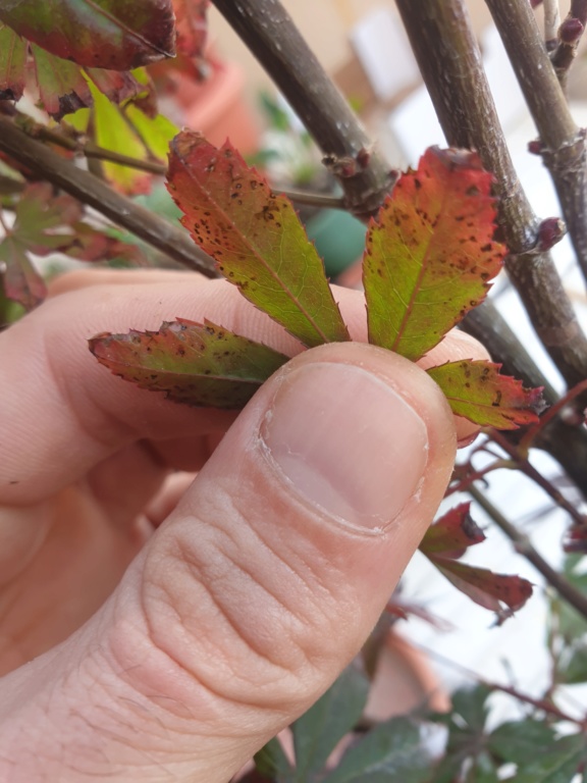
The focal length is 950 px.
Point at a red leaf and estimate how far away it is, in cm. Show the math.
Location: (430, 253)
Opposite edges: (397, 351), (465, 151)
Size in pixels = sqrt((465 - 397)^2 + (351 - 151)^2) = 211 px
True size: about 2.0 cm
Distance from the camera = focal length * true size / size in pixels = 950 * 2.0 / 211 = 9.0 cm
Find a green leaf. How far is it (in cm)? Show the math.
Location: (254, 238)
Opposite edges: (176, 138), (333, 340)
Size in pixels = sqrt((333 - 176)^2 + (340 - 138)^2) = 256 px
True size: about 2.6 cm
Distance from the camera = focal length * true size / size in pixels = 950 * 2.6 / 256 = 9.6 cm
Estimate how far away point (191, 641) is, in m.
0.110
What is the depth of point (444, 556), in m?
0.122
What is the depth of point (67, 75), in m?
0.106
